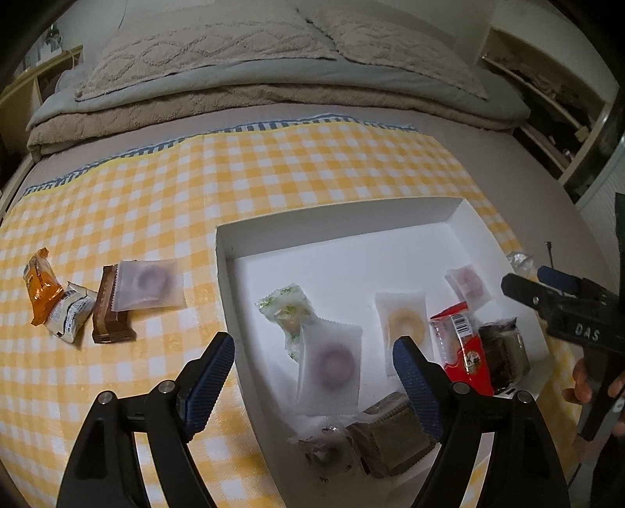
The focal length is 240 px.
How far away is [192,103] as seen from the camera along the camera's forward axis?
1.497ft

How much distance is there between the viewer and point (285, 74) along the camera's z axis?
1.594 feet

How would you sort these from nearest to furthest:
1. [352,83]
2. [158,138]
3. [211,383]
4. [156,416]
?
1. [156,416]
2. [211,383]
3. [158,138]
4. [352,83]

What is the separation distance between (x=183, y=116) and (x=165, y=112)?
0.165ft

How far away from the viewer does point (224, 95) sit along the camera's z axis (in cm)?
47.5

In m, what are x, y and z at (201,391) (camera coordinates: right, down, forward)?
(-0.039, 0.043, 0.074)

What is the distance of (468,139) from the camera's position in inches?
24.69

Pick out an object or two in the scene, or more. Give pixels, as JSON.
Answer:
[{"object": "brown block", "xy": [391, 434]}, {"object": "orange packet", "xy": [41, 285]}, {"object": "yellow ring packet", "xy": [404, 326]}, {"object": "checked cloth", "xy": [234, 184]}, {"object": "dark bar", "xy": [504, 348]}, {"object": "white tray", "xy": [344, 219]}]

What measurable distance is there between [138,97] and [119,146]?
0.139 meters

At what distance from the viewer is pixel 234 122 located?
467 millimetres

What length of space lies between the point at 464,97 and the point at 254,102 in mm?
784

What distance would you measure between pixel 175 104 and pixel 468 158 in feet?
2.561

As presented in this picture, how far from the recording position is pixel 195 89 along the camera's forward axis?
437mm

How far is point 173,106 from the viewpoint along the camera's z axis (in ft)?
1.444

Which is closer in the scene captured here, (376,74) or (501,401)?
(501,401)

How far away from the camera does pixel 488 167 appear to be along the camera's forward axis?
54.7 cm

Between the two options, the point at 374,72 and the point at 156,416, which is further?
the point at 374,72

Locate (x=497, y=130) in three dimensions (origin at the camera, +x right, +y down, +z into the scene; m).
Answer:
(0.876, -0.649, 0.785)
